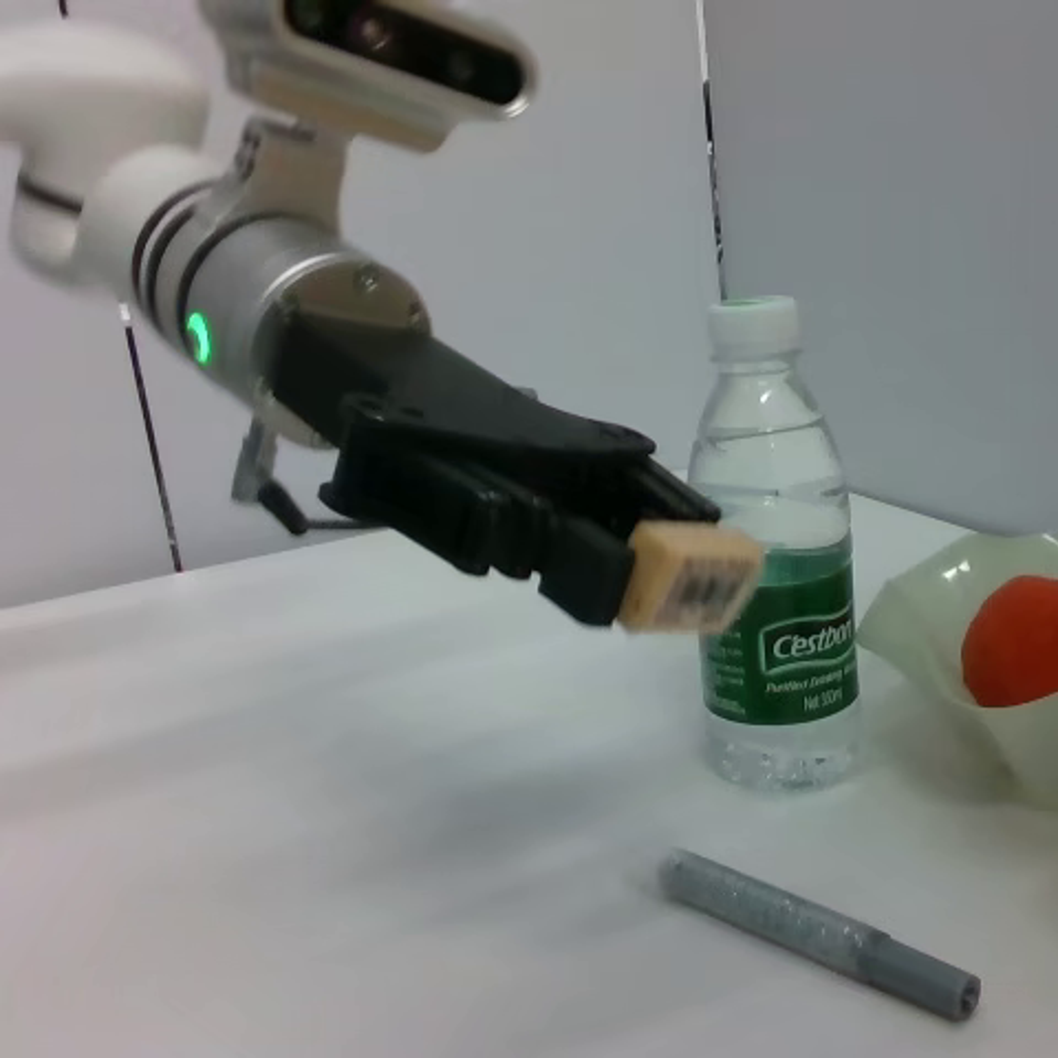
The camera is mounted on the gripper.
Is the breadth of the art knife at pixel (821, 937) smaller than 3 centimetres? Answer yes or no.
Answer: yes
